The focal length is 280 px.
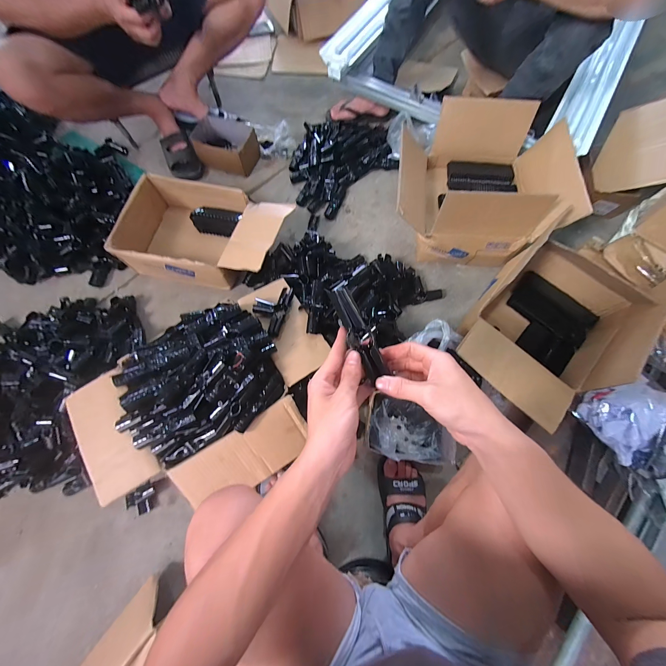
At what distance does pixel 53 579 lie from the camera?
24.99 inches

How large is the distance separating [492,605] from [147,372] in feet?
2.337

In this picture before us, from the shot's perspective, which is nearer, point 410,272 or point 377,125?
point 410,272

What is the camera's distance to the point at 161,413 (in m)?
0.595

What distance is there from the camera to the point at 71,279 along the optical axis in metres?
0.895

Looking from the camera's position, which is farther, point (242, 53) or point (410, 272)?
point (242, 53)

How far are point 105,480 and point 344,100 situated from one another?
138.3cm

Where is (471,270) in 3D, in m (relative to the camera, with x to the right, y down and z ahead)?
(0.438, -0.197, 0.895)

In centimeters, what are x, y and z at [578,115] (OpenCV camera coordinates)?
(72.0, -63.8, 83.0)

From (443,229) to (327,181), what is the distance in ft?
1.447

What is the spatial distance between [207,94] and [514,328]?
141.4 cm

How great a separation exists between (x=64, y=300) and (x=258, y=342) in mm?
629

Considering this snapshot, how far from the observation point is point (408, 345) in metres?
0.355

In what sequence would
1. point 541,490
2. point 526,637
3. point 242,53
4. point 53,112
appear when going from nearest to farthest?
point 541,490 < point 526,637 < point 53,112 < point 242,53

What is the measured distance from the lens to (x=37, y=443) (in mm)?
688

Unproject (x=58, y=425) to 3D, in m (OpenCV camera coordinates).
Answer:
(-0.658, 0.223, 0.679)

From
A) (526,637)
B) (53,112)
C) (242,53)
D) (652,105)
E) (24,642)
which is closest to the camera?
(526,637)

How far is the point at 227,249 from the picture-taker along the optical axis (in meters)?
0.771

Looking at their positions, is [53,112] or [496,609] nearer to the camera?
[496,609]

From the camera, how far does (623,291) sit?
0.725 meters

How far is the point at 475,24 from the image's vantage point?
2.997 feet

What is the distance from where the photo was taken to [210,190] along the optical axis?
863mm

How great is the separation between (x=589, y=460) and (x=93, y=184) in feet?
5.413
